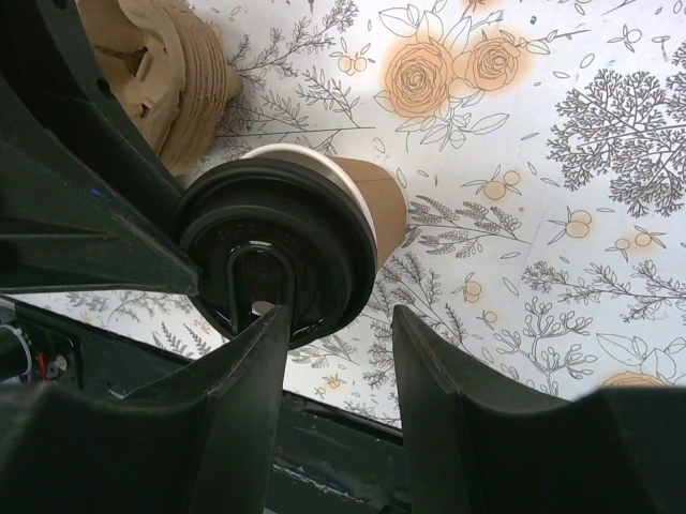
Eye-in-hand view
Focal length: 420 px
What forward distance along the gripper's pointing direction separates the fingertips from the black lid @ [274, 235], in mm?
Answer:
25 mm
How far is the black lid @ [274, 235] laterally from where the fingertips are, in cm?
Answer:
2.4 cm to the left
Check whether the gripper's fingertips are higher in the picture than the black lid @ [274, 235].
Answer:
no
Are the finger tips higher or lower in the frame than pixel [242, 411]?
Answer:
higher
